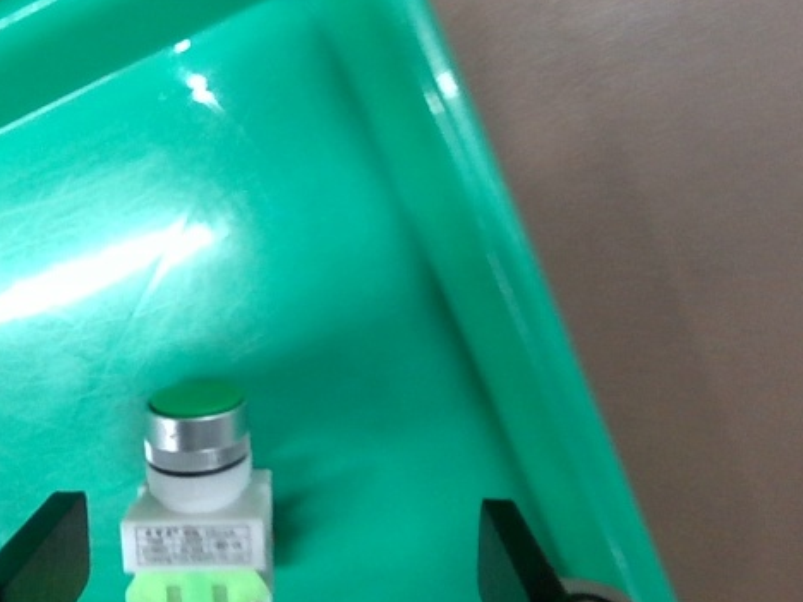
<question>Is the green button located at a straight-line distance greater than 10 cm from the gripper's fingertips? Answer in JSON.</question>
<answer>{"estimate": false}</answer>
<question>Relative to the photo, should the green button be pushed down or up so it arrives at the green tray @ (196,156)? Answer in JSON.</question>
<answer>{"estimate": "up"}</answer>
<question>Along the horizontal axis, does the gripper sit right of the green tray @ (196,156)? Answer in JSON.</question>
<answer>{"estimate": true}</answer>
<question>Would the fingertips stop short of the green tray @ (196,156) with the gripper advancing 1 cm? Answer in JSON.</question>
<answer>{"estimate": true}</answer>
